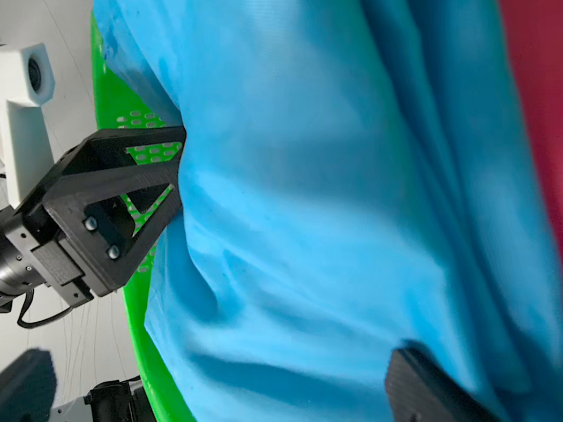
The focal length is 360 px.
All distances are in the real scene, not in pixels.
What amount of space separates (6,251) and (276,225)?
0.595 ft

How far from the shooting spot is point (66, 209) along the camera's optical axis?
0.536ft

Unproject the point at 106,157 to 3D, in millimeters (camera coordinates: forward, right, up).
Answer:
(191, -101, 29)

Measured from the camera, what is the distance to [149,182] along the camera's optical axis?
180mm

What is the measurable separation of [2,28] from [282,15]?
0.697 metres

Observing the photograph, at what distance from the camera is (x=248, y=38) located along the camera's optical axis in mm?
82

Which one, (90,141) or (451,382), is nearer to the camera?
(451,382)

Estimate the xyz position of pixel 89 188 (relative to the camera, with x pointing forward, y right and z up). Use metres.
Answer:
(0.165, -0.096, 0.010)

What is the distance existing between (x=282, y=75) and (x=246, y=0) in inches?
0.69

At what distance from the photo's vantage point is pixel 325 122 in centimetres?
8.5

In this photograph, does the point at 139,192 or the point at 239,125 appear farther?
the point at 139,192

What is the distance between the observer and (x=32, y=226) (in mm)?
172

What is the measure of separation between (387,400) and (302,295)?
0.035 metres

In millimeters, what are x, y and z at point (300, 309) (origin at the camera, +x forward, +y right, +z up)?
(116, 4, -27)

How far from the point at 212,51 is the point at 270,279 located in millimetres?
66

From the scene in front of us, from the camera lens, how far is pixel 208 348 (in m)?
0.141

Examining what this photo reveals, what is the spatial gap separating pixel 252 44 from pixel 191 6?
0.023 meters

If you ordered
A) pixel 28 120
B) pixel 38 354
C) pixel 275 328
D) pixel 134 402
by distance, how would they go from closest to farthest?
pixel 38 354 → pixel 275 328 → pixel 28 120 → pixel 134 402

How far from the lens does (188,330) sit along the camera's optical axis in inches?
5.69

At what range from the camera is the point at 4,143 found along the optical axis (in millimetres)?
161

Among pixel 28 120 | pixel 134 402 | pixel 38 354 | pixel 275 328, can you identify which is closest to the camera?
pixel 38 354

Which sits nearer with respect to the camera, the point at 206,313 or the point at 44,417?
the point at 44,417

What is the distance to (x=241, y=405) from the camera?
0.134 meters
